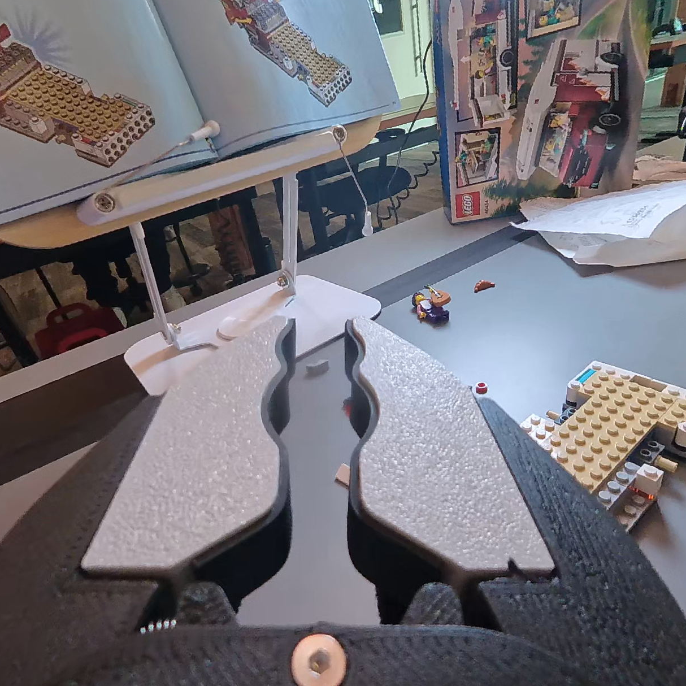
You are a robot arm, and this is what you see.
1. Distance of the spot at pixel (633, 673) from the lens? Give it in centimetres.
The depth is 5.4cm.
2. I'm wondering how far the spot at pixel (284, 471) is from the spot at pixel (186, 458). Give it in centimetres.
About 1.8cm.
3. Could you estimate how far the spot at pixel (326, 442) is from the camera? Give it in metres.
Somewhere near 0.294m.
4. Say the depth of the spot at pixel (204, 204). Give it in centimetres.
The spot at pixel (204, 204) sits about 158.9cm away.
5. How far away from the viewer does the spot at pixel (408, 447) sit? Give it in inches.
Roughly 3.3in from the viewpoint.
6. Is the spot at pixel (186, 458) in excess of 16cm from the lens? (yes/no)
No.
